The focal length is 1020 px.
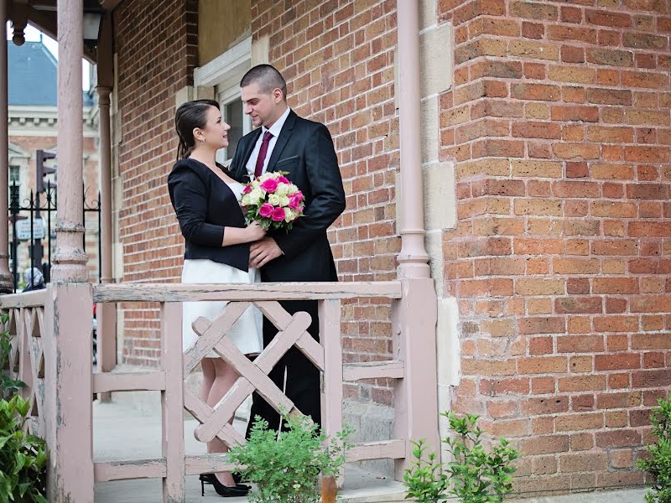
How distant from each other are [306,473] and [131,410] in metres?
6.08

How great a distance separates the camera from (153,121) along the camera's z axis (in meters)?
9.79

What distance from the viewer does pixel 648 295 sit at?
5028 mm

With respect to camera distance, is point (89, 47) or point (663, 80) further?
point (89, 47)

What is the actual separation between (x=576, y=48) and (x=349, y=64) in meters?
1.53

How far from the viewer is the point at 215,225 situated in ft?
16.1

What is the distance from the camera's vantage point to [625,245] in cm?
499

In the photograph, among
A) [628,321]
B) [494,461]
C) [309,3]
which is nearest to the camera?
[494,461]

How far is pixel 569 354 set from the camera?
4.80m

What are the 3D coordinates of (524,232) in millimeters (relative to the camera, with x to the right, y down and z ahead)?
(884, -88, 4759)

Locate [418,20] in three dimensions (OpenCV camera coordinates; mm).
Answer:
(412, -1153, 5085)

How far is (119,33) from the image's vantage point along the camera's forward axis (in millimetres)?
10748

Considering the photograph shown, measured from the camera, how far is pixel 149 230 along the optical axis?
9773 millimetres

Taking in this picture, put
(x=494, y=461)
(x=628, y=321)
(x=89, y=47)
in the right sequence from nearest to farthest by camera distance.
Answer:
(x=494, y=461)
(x=628, y=321)
(x=89, y=47)

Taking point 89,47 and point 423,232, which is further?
point 89,47

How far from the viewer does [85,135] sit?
4990 cm

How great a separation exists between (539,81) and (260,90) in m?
1.39

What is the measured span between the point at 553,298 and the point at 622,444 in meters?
0.80

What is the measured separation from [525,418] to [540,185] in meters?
1.09

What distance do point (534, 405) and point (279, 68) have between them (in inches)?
129

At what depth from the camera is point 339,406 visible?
4758mm

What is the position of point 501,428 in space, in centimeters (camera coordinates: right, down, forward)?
(76, 81, 463)

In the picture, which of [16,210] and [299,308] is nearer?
[299,308]
